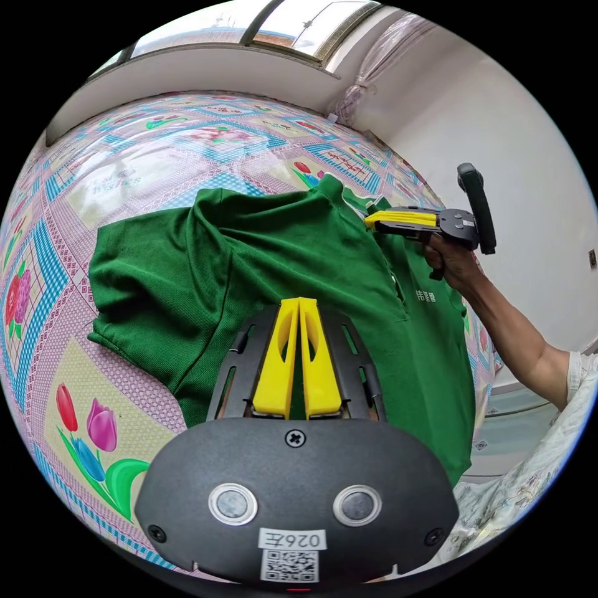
Prompt: Need depth of the surface at (x=354, y=438) from the camera.
A: 4.5 cm
B: 8.0 cm
Response: A: 4.5 cm

Prompt: From where the camera is, is the surface at (x=185, y=369) the more distant one compared to the surface at (x=293, y=275)?
A: Yes
B: No
Response: B: No

Prompt: Where along the depth axis is the surface at (x=146, y=276), counting from the camera?
A: 18.0 cm
B: 11.8 cm
C: 7.8 cm
Response: B: 11.8 cm

Prompt: How far is the surface at (x=335, y=168) from where the picture was taken?
A: 40.6 cm
B: 81.3 cm
C: 162.8 cm
D: 20.2 cm
Response: A: 40.6 cm

Prompt: how far away is the surface at (x=185, y=369) from the surface at (x=335, y=168)
A: 107.4 cm
B: 55.9 cm
C: 29.1 cm
Response: B: 55.9 cm

Prompt: distance camera the surface at (x=297, y=291)
A: 26.3 cm
B: 37.0 cm
C: 18.7 cm
Response: C: 18.7 cm

Prompt: Please compute the straight-line distance between the surface at (x=297, y=291) and the surface at (x=173, y=219).
A: 17.5 cm
B: 29.1 cm
Response: A: 17.5 cm

